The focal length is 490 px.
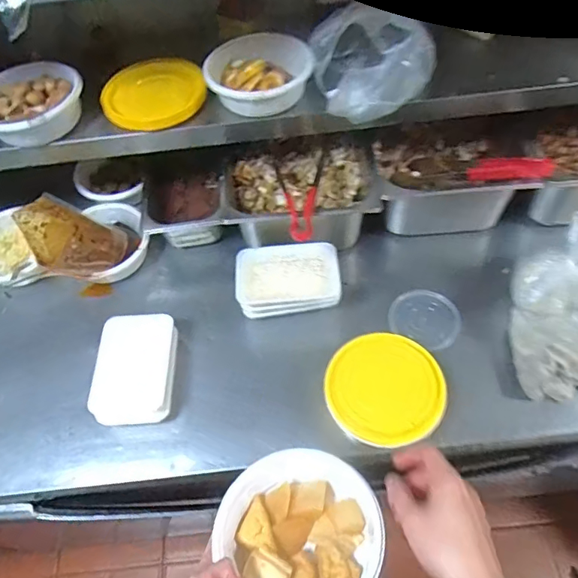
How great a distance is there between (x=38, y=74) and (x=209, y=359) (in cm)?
56.2

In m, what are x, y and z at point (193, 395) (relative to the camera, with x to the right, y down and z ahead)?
(-0.157, 0.175, 0.802)

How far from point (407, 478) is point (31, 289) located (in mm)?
720

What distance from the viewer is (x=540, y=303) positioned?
716 millimetres

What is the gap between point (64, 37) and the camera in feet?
2.975

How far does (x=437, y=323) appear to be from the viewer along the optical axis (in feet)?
2.712

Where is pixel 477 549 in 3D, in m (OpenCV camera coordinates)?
(0.153, 0.212, 0.397)

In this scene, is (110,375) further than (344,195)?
No

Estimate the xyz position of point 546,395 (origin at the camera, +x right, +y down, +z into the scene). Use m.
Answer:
(0.386, 0.159, 0.734)

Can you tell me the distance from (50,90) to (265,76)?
0.357 meters

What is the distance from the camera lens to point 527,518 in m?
1.355

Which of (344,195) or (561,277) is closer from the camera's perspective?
(561,277)

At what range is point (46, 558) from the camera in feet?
4.328

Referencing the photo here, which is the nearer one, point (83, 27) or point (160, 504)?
point (160, 504)

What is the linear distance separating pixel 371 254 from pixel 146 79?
51.9 cm

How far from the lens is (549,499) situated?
4.445 ft

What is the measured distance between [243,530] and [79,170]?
0.812 m

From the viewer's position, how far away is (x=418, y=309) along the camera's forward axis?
2.719 ft

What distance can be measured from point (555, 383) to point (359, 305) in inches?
13.04

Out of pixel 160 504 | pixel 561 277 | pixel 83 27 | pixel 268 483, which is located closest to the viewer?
pixel 268 483

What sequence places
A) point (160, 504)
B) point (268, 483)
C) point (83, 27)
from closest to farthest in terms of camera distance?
1. point (268, 483)
2. point (160, 504)
3. point (83, 27)

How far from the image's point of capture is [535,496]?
4.452ft

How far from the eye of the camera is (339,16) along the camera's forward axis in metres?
0.743
